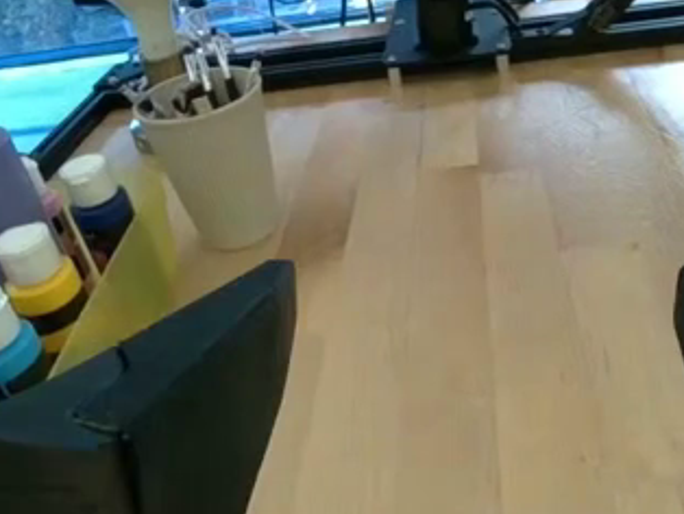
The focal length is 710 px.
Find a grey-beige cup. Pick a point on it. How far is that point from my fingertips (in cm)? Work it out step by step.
Where the fingertips would meet: pixel (483, 293), depth ≈ 11.0 cm
Grey-beige cup: pixel (210, 149), depth ≈ 44.3 cm
Forward = object depth - fingertip depth = 44.3 - 11.0 = 33.3 cm
Right of the fingertips ≈ -14.1 cm
Down from the fingertips ≈ -3.2 cm
Distance = √(forward² + right² + down²) = √(33.3² + (-14.1)² + (-3.2)²) = 36.3 cm
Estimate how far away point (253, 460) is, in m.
0.090
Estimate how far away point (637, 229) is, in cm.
44.9
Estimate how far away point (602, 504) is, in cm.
29.3
